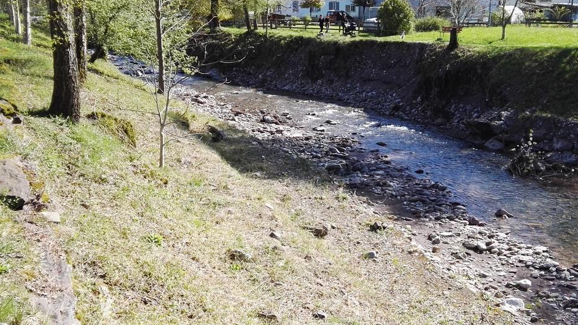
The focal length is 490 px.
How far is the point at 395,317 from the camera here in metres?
7.61

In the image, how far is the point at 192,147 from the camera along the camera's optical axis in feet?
48.8

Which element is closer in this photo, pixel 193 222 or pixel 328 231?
pixel 193 222

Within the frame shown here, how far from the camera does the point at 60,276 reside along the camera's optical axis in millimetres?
5705

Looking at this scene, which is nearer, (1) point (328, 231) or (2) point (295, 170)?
(1) point (328, 231)

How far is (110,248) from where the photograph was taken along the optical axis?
684cm

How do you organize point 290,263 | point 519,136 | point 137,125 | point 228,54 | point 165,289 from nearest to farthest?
point 165,289 < point 290,263 < point 137,125 < point 519,136 < point 228,54

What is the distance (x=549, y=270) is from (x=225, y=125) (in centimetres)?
1367

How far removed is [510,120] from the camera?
20161 mm

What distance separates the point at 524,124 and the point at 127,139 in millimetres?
15542

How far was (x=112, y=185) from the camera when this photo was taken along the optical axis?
9.18 m

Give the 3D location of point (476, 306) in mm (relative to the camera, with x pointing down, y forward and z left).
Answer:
(2535, 8574, -3297)

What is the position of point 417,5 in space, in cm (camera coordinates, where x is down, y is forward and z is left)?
(-1627, 4948, -1329)

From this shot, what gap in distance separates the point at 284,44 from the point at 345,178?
22873mm

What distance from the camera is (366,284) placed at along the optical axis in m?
8.63

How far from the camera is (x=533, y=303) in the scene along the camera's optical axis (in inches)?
361

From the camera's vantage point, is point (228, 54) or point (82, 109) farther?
point (228, 54)

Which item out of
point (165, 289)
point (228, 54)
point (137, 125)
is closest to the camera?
point (165, 289)

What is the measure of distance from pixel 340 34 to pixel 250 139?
64.5 feet

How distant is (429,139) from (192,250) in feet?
49.5

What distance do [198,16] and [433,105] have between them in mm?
19439

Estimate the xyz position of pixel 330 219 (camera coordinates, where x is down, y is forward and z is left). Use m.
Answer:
(1.36, 11.74, -0.99)

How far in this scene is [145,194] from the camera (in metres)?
9.40
